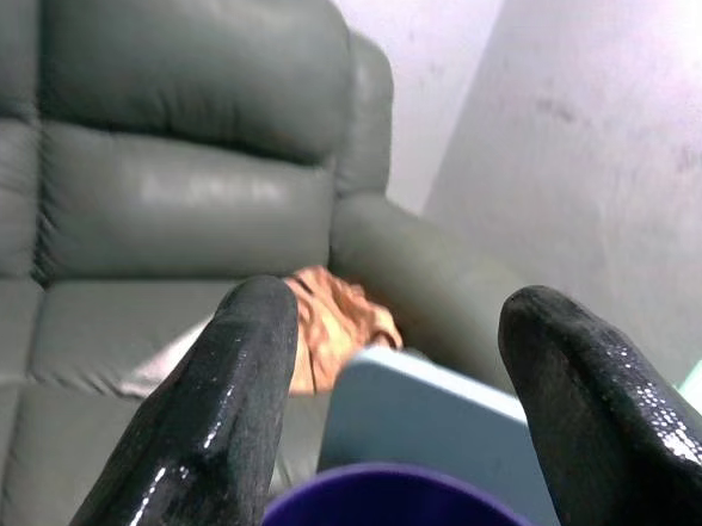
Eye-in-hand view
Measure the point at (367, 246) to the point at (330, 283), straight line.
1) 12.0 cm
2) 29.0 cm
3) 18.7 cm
1) 12.0 cm
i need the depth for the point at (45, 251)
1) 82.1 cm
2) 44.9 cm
1) 82.1 cm
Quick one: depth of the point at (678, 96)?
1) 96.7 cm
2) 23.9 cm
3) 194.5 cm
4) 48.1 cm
1) 96.7 cm
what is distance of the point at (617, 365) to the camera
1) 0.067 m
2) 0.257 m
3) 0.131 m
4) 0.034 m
1) 0.067 m
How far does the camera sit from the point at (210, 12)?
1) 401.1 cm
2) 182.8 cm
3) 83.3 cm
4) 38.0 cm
3) 83.3 cm
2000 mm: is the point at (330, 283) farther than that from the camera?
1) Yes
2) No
2) No
